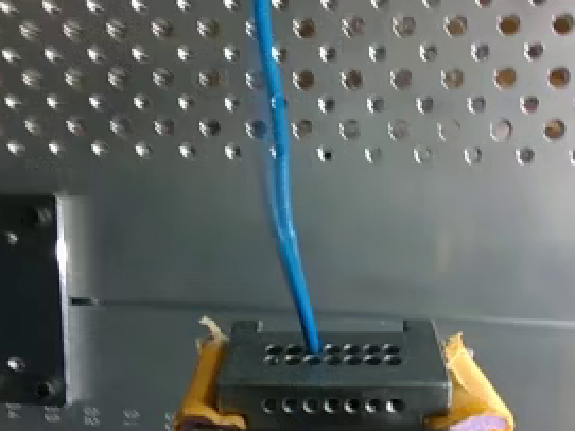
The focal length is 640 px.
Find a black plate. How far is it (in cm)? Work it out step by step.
Location: (18, 298)
Edges: (8, 195), (13, 403)
Span in the image = √((13 - 8)² + (403 - 195)²) = 208 px
Physical span ≈ 9.7 cm
Depth = focal length · physical span / span in the image = 640 · 9.7 / 208 = 29.8 cm
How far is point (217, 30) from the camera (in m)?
0.265
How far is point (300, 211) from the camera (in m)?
0.272
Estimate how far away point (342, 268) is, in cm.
27.4
